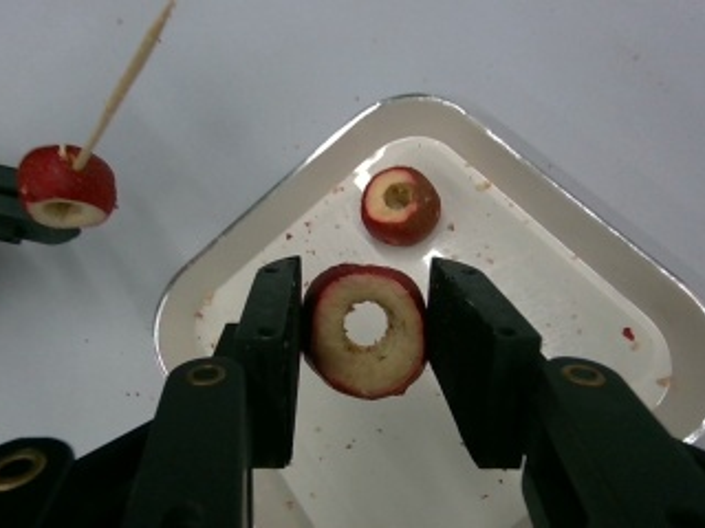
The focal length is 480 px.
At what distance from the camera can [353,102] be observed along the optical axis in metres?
0.217

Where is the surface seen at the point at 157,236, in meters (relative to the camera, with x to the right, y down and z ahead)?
(-0.093, -0.013, 0.222)

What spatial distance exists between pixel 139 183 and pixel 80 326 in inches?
2.96

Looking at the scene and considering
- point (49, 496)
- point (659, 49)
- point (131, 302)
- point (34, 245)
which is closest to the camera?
point (49, 496)

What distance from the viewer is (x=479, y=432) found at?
0.250 feet

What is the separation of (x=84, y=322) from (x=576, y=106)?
23.1cm

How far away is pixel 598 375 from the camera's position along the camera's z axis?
0.069 meters

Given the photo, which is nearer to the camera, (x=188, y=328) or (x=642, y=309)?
(x=642, y=309)

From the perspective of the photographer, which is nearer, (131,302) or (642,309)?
(642,309)

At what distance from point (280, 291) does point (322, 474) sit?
4.17 inches

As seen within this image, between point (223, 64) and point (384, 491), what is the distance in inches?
8.44

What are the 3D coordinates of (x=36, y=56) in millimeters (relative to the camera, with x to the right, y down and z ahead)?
(-202, -133, 292)

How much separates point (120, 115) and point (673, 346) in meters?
0.270

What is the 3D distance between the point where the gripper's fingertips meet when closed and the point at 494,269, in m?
0.079

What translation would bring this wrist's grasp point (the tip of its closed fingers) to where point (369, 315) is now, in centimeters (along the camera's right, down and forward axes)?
(0.4, 1.3, 6.8)

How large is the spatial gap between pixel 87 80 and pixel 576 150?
0.866 ft

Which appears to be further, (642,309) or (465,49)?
(465,49)

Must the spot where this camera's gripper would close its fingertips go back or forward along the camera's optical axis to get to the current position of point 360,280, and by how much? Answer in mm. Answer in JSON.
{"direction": "back", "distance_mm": 29}

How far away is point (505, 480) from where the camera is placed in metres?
0.153

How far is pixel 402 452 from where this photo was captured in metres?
0.164

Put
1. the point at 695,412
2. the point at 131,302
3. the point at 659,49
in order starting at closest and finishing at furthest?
the point at 695,412, the point at 659,49, the point at 131,302

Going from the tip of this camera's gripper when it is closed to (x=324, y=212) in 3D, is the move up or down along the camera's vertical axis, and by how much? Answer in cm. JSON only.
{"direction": "up", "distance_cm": 2.8}

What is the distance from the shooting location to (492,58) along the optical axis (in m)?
0.206

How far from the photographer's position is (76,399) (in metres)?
0.206

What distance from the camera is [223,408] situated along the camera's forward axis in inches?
2.38

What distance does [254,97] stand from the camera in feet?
0.766

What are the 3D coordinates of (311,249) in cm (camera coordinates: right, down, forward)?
(-1.7, -0.6, 19.6)
